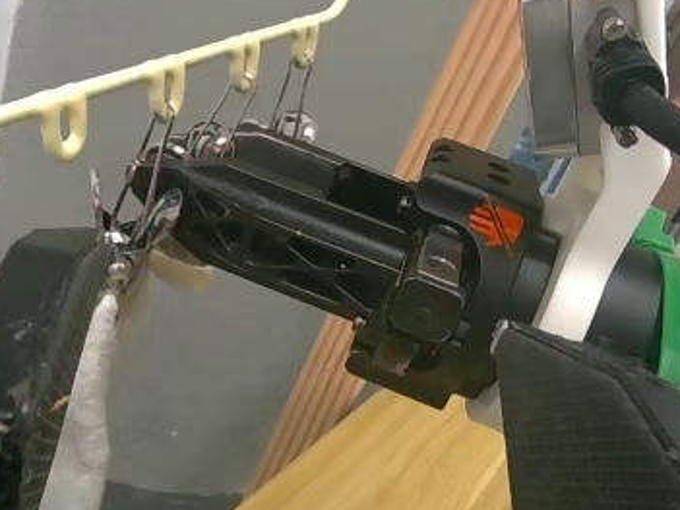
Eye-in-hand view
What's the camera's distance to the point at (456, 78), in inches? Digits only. 19
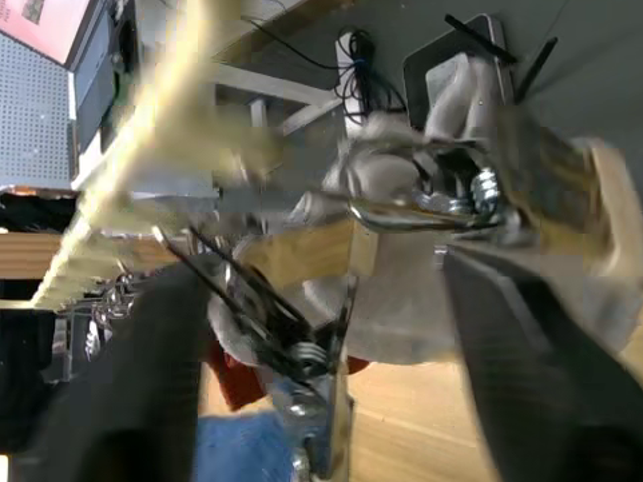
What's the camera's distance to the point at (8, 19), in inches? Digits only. 47
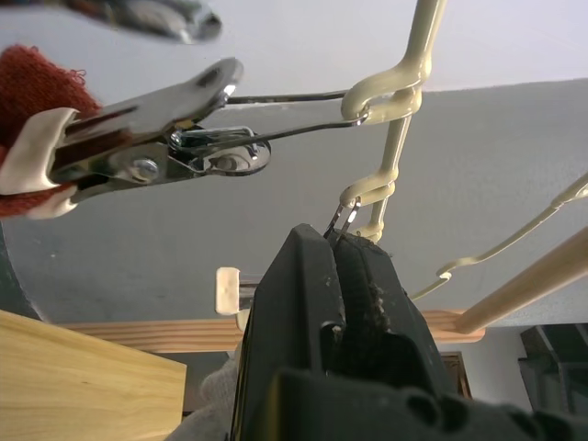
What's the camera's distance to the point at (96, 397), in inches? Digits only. 13
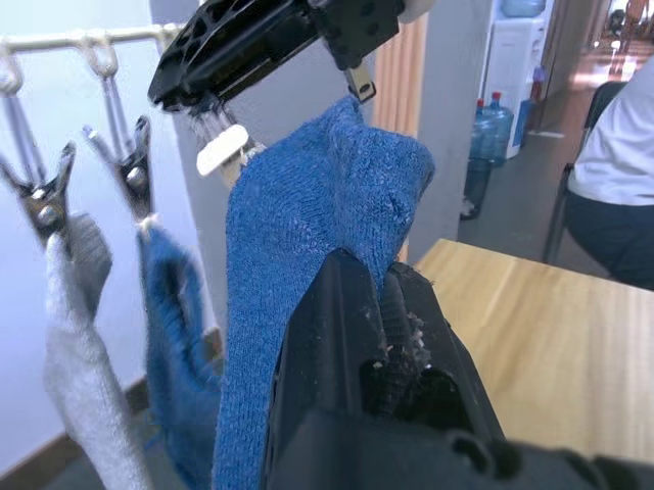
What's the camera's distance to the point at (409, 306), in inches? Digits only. 3
